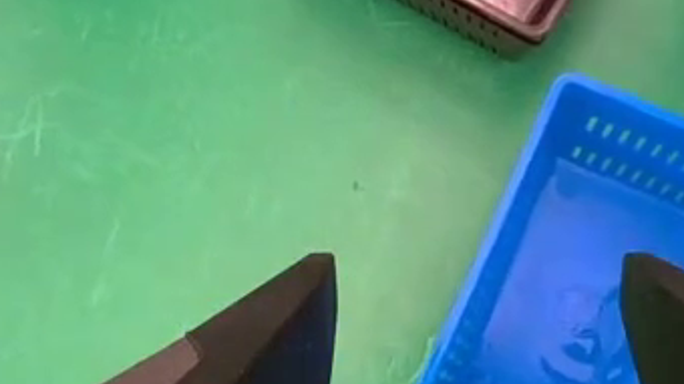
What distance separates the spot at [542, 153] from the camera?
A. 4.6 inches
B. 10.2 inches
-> B
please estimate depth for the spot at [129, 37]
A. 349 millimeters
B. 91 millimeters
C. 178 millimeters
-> A
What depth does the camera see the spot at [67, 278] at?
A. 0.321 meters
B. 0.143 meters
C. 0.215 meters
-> A
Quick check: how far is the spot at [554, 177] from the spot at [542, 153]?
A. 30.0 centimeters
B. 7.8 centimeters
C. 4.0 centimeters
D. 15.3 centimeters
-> C
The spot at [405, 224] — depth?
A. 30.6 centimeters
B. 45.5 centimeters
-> A
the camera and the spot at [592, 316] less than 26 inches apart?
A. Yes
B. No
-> A
